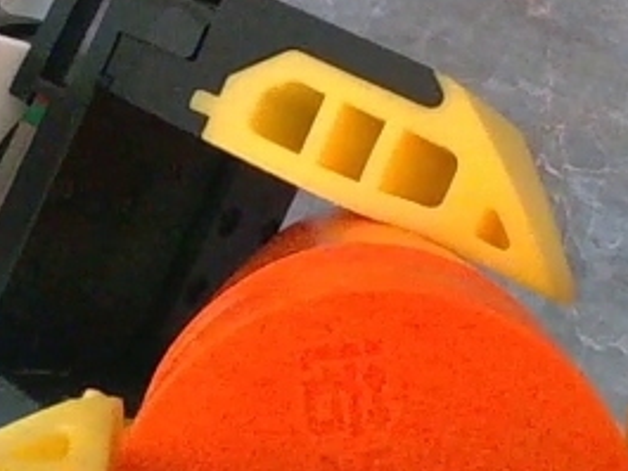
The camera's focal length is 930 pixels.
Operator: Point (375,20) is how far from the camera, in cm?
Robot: Around 45.5 centimetres
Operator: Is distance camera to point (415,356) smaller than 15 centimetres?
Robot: Yes
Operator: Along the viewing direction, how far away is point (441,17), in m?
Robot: Around 0.427 metres
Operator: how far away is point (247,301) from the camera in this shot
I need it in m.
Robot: Around 0.089 metres
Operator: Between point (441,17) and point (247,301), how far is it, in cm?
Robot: Around 36.2 centimetres
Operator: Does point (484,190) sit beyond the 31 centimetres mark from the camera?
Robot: No
